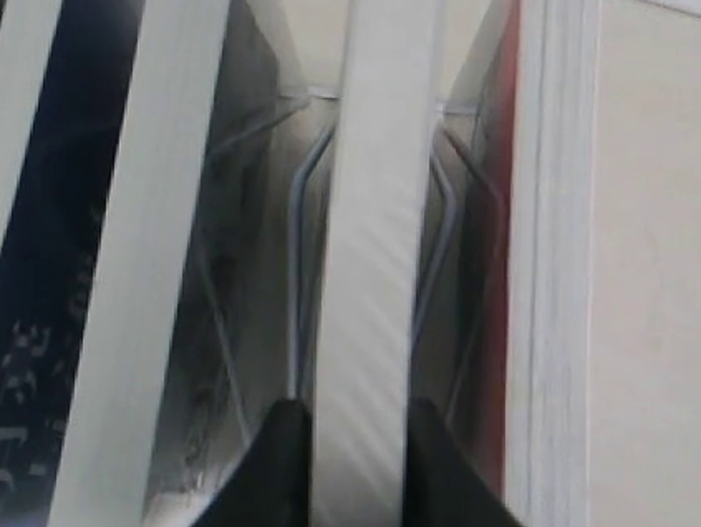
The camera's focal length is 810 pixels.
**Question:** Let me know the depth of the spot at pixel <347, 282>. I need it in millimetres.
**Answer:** ~97 mm

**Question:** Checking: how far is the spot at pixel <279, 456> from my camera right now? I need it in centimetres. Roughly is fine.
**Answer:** ~10 cm

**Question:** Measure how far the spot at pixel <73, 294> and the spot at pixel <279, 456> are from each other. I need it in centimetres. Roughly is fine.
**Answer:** ~11 cm

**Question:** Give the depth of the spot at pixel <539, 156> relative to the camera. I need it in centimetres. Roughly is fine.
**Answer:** ~16 cm

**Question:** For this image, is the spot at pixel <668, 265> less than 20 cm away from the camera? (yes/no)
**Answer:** No

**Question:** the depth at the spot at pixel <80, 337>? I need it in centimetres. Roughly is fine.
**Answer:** ~20 cm

